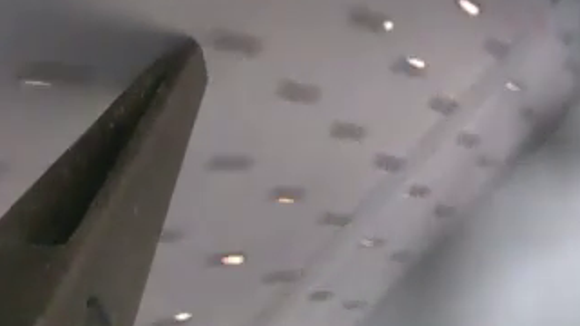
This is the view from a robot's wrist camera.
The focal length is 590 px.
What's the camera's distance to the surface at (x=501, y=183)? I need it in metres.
0.227 metres
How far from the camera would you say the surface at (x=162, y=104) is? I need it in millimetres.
109 millimetres
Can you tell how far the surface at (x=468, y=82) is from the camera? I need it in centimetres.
17.7 centimetres
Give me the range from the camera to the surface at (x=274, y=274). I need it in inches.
7.4 inches
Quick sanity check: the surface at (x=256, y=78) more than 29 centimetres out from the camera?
nope
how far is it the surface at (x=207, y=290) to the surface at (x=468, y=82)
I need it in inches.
3.9 inches
